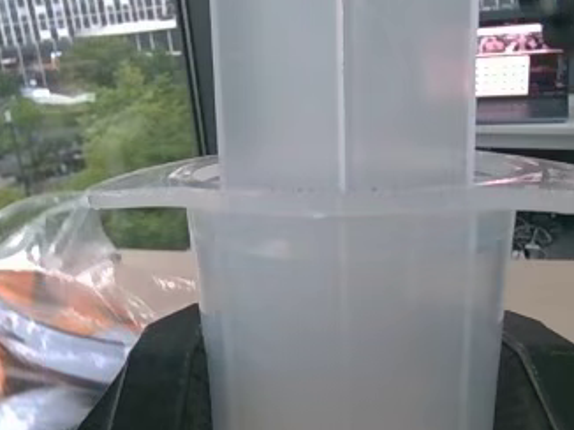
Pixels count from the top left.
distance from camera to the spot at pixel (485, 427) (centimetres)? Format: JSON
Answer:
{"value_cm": 7.7}
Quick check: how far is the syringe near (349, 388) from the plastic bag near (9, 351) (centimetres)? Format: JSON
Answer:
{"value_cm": 31.0}
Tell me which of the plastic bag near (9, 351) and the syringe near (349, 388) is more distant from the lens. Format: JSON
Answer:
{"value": "plastic bag"}
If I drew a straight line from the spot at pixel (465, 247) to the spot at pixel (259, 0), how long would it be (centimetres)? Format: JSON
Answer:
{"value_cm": 3.4}
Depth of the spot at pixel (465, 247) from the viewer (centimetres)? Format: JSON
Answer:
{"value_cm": 7.2}
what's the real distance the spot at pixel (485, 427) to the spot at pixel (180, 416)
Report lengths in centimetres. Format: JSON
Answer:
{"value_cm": 3.5}
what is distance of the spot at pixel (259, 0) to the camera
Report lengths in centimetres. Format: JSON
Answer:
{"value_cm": 7.6}
